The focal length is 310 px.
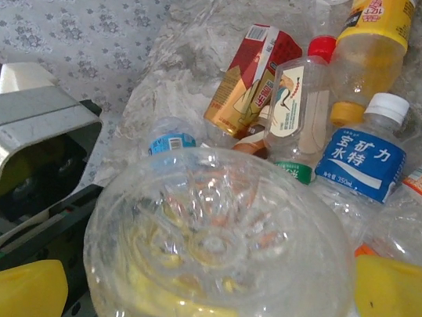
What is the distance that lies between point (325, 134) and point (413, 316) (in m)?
0.258

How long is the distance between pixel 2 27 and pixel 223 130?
507mm

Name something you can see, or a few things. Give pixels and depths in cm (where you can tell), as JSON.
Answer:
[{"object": "blue-labelled water bottle", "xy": [361, 156]}, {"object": "orange juice bottle", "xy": [376, 23], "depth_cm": 27.5}]

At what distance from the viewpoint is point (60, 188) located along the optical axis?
0.128 metres

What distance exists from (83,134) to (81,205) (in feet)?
0.188

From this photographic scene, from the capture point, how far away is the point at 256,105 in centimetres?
37.8

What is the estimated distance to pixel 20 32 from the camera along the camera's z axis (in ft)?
1.944

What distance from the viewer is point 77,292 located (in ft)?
0.489

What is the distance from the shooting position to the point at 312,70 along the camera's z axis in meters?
0.312

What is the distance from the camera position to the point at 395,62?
0.279 m

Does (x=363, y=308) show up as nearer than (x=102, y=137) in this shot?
Yes

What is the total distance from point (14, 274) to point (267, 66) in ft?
1.102

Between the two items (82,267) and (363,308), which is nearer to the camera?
(363,308)

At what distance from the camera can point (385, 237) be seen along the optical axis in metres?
0.232

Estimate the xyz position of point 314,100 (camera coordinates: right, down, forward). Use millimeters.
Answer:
(103, -58, 306)

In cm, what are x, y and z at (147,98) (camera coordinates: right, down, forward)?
(-13.5, -12.7, 64.7)

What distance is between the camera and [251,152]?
34.9 centimetres

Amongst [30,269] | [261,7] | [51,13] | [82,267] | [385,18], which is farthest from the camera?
[51,13]
